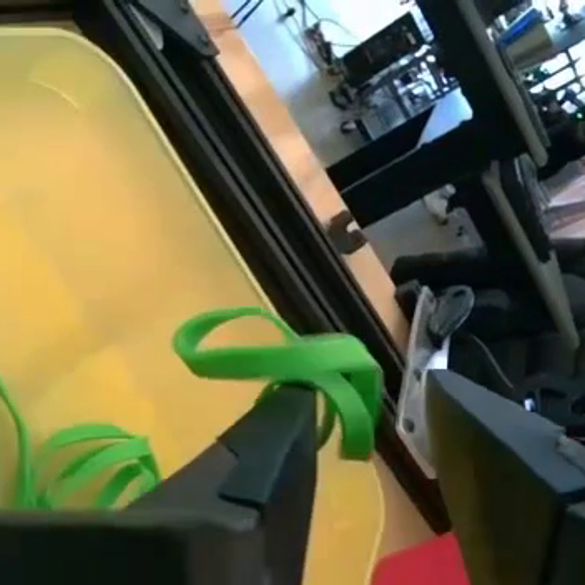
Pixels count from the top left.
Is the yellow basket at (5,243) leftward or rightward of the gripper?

The yellow basket at (5,243)? left.

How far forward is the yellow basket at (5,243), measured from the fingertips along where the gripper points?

81mm more.

